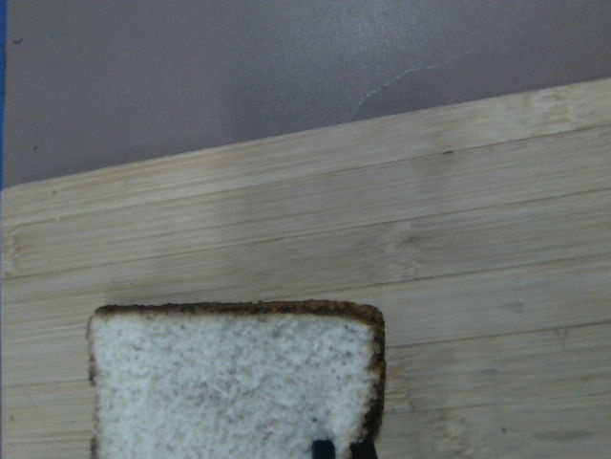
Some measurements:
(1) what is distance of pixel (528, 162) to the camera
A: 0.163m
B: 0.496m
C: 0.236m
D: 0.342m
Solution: A
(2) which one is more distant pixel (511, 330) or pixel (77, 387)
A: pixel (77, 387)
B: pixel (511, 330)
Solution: A
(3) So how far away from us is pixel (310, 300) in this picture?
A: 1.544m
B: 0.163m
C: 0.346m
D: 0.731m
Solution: B
